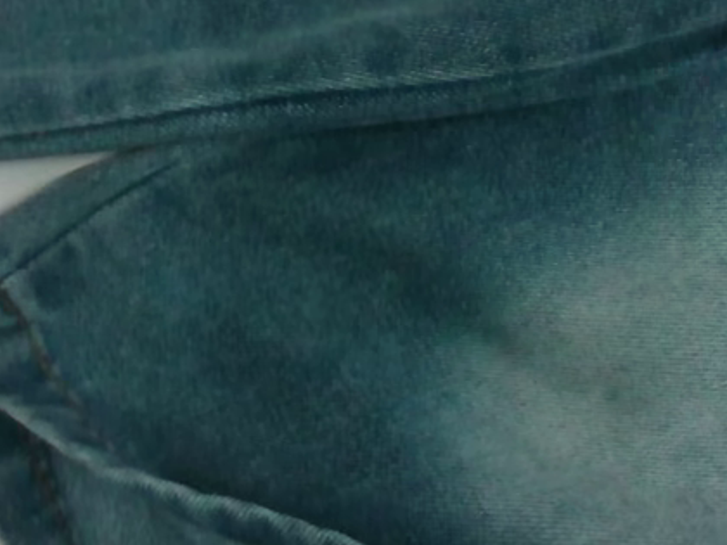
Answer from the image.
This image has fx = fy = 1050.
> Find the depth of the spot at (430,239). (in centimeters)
It's about 23.7 centimeters away.
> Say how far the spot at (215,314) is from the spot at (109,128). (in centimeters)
Estimated: 4.8 centimeters.
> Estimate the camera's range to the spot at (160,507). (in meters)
Looks like 0.231 meters.
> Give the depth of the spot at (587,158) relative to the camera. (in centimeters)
That's 24.3 centimeters.
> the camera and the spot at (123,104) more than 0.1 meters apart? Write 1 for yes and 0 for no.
1
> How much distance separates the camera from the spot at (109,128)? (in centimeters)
23.0 centimeters or so.
